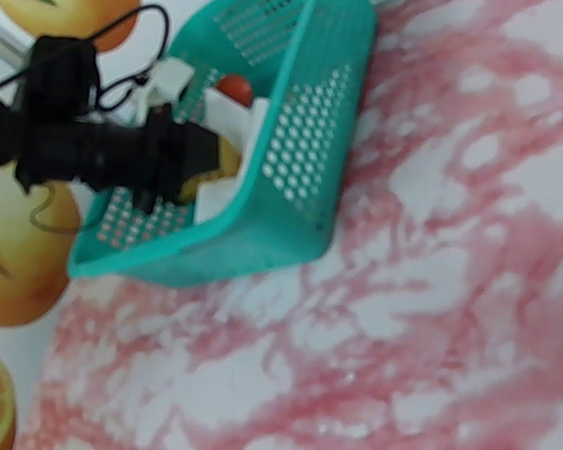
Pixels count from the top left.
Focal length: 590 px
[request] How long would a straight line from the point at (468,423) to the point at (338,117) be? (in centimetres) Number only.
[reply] 26.1
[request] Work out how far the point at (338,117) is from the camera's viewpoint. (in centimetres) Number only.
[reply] 45.1
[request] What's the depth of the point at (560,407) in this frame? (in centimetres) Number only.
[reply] 24.4
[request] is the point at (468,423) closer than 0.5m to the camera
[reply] Yes
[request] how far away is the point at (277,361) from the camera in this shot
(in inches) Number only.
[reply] 16.0
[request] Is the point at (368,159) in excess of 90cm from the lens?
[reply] No
